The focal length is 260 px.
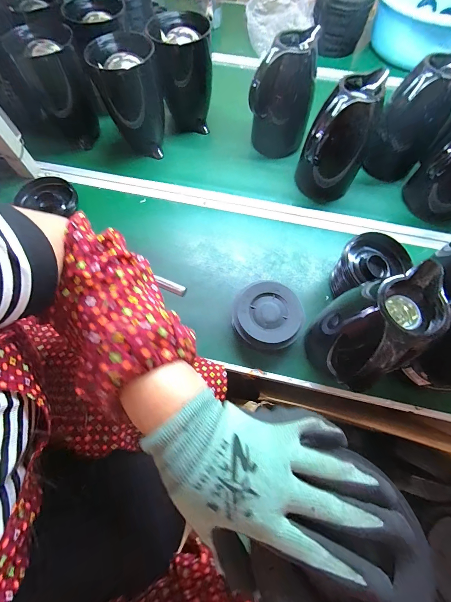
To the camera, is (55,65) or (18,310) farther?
(55,65)

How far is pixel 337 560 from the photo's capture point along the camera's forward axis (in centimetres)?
16.7

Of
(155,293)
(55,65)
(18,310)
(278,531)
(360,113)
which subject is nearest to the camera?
(278,531)

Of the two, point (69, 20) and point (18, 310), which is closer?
point (18, 310)

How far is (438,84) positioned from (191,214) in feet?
1.684

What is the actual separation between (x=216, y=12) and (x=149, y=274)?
3.556 ft

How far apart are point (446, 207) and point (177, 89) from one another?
67.6cm

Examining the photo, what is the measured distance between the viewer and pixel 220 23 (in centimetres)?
89.7

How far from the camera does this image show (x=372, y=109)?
47.9 cm

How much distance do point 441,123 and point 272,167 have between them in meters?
0.342

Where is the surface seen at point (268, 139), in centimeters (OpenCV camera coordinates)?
(10.8, -40.4, 65.9)

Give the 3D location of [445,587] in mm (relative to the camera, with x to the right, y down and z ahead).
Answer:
(317, 413, 381)

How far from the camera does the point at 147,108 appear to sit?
0.601m

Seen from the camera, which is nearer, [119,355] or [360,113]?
[119,355]

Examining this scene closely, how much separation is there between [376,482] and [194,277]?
1.356ft

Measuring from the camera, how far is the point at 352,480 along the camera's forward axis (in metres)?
0.183

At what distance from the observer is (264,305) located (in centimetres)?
45.7

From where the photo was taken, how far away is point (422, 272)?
31.0 cm

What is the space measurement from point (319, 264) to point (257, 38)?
876 mm

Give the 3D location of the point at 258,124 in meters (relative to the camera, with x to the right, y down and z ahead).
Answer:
(0.080, -0.432, 0.646)

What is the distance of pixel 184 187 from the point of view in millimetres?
607

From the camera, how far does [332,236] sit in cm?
56.7

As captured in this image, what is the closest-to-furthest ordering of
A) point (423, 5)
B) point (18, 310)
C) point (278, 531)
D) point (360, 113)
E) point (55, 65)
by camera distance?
point (278, 531) < point (18, 310) < point (360, 113) < point (55, 65) < point (423, 5)
